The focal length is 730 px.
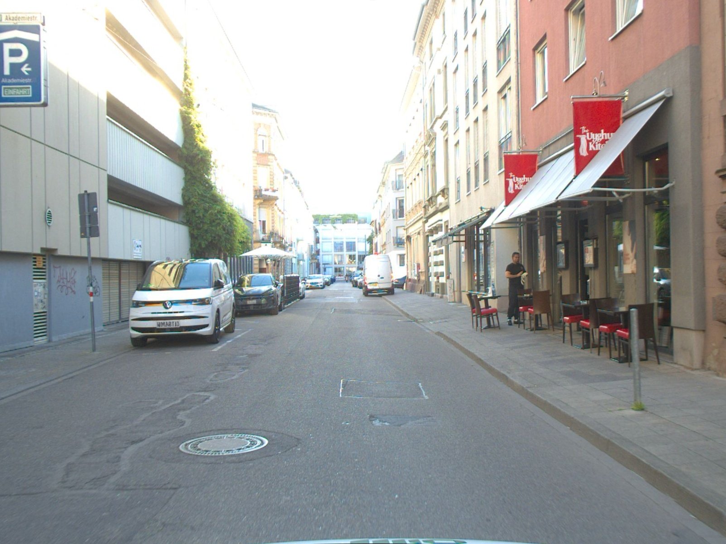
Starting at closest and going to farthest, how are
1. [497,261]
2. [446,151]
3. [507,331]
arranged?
[507,331] → [497,261] → [446,151]

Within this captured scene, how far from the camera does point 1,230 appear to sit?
14.7 meters

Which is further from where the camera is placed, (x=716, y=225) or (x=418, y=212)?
(x=418, y=212)

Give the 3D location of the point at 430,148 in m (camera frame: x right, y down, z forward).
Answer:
(3.66, -6.38, 39.39)

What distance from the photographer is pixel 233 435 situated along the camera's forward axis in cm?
698

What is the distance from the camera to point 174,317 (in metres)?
15.9

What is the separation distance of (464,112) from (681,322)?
19.9m

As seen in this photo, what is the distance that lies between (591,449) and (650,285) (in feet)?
19.1

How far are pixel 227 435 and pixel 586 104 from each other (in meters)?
10.2

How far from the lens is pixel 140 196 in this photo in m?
28.2

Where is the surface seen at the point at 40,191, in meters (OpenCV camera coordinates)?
(-7.30, -1.75, 16.65)

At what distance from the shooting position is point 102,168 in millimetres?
20867

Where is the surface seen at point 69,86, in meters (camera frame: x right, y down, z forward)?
(-7.39, -4.45, 18.48)

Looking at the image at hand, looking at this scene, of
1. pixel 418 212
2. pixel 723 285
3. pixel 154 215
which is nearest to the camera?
pixel 723 285

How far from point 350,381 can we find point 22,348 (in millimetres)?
9002

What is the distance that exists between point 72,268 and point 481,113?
46.3ft

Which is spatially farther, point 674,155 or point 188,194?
point 188,194

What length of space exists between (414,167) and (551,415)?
140 feet

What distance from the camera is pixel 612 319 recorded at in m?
11.7

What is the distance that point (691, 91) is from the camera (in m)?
9.84

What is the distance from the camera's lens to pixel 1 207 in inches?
581

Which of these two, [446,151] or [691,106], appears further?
[446,151]

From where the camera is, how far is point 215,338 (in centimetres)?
1646
